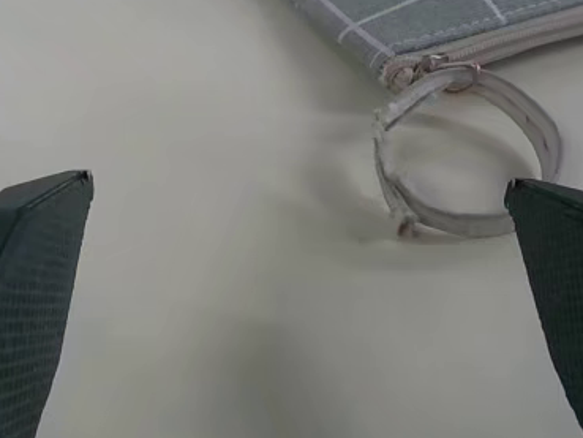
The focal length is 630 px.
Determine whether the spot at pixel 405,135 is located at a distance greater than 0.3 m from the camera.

No.

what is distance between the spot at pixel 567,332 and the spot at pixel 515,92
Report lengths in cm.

~10.9 cm.

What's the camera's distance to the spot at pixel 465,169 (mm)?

~162 mm.

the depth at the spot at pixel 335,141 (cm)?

~16.8 cm.

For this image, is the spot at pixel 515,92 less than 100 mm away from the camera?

No.

